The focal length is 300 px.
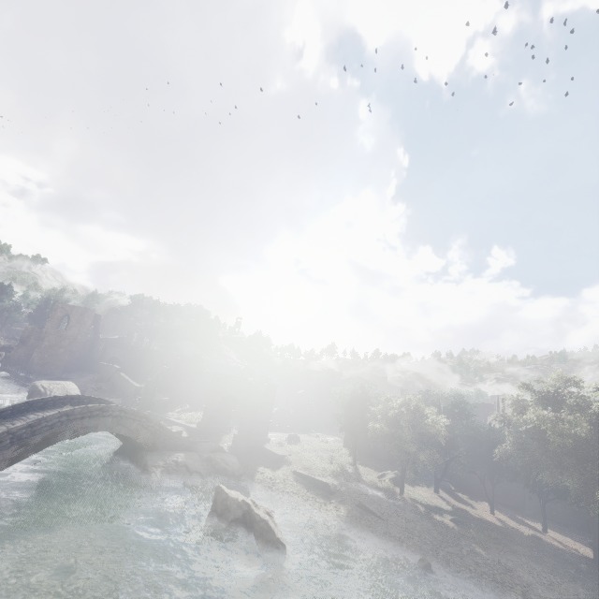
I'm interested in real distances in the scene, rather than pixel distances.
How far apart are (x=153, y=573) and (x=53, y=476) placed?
11818mm

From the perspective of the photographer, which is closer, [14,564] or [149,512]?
[14,564]

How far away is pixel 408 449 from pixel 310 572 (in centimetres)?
1102

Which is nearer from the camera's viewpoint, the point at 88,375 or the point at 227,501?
the point at 227,501

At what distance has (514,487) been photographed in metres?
32.4

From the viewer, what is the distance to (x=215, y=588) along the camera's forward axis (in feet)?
42.7

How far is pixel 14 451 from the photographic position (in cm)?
1532

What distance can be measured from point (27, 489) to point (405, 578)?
21585 millimetres

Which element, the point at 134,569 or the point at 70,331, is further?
the point at 70,331

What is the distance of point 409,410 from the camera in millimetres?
25672

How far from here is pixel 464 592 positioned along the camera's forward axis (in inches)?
620

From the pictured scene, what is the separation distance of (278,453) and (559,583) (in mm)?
20115

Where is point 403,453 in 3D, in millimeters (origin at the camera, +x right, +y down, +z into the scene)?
(8232, 12145, 23625)

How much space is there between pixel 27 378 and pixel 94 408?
37.2 meters

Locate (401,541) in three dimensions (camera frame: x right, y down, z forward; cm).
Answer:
(653, 1541, 1908)

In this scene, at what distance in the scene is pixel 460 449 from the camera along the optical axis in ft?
97.7

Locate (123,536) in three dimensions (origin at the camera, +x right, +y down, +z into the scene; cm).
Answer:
(-880, 1184, 1495)

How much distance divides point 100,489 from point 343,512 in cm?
1626

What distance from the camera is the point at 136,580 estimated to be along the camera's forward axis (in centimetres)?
1230

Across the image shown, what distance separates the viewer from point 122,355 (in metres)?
55.9

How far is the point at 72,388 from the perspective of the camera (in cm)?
3712

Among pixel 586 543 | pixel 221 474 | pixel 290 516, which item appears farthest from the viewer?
pixel 586 543

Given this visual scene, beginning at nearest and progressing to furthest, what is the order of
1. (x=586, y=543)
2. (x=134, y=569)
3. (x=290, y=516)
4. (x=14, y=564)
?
(x=14, y=564), (x=134, y=569), (x=290, y=516), (x=586, y=543)
